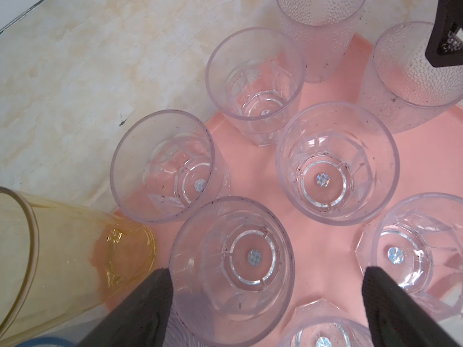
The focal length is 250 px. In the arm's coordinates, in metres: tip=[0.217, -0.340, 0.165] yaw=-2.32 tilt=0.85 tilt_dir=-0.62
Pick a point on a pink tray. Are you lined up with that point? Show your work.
Pink tray: pixel (458, 158)
Where the gripper would land, going straight down: (284, 262)
Offset right in the image: about 0.177 m
Offset up in the image: about 0.088 m
Image right, in the arm's axes = (cos(yaw), sin(yaw)) = (cos(-2.32), sin(-2.32)) = (-0.681, -0.732)
Image up, in the arm's axes = (-sin(yaw), cos(yaw)) = (0.732, -0.681)
Move = offset right * image right + offset up * image up = 0.177 * (-0.681, -0.732) + 0.088 * (0.732, -0.681) = (-0.056, -0.189) m
Target = tip + move = (0.217, -0.340) + (-0.056, -0.189) = (0.161, -0.529) m
Length of the move = sqrt((-0.056)^2 + (-0.189)^2) = 0.197 m
Lined up (within 0.02 m)? 0.197 >= 0.02, so no
